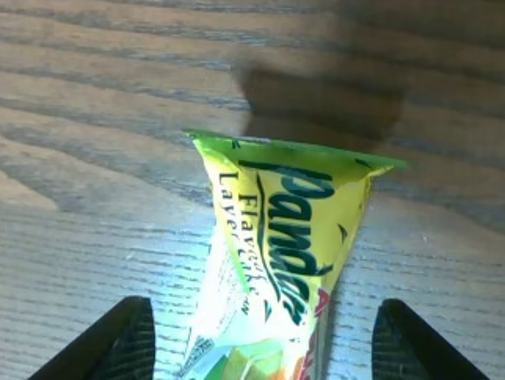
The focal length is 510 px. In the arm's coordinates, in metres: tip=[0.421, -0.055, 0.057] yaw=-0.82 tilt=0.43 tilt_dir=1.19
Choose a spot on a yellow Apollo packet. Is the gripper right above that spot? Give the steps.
Yellow Apollo packet: at (292, 187)
Spot straight below the gripper: (279, 273)
Error right in the image ≈ 0.003 m
Error up in the image ≈ 0.022 m
Image right, in the arm's axes = (cos(yaw), sin(yaw)) = (cos(-0.82), sin(-0.82)) = (0.682, -0.731)
Image up, in the arm's axes = (-sin(yaw), cos(yaw)) = (0.731, 0.682)
Move = error right × image right + error up × image up = 0.003 × (0.682, -0.731) + 0.022 × (0.731, 0.682) = (0.018, 0.013) m
New position = tip + move = (0.421, -0.055) + (0.018, 0.013) = (0.439, -0.042) m
Distance to move = √(0.018² + 0.013²) = 0.022 m
Lined up (within 0.02 m)? 0.022 ≥ 0.02, so no
